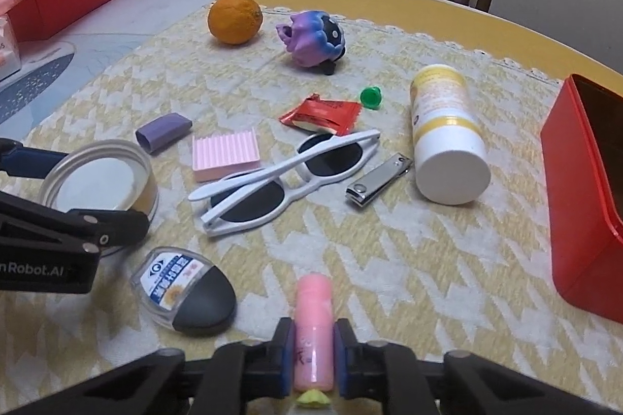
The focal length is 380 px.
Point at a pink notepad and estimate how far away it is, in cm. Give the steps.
Pixel: (218, 157)
Opposite edges: (192, 160), (259, 151)
Span in pixels = √((259 - 192)² + (160 - 151)²) = 68 px
True span ≈ 4.3 cm
Depth = focal length × true span / span in pixels = 380 × 4.3 / 68 = 24.0 cm
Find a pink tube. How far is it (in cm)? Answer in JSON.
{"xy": [314, 372], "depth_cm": 13.6}
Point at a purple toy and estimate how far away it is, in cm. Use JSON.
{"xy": [314, 37], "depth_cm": 28.2}
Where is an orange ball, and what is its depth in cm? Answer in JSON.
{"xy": [235, 17], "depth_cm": 31.3}
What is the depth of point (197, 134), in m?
0.26
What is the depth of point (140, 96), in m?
0.29
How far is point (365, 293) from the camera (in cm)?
18.8
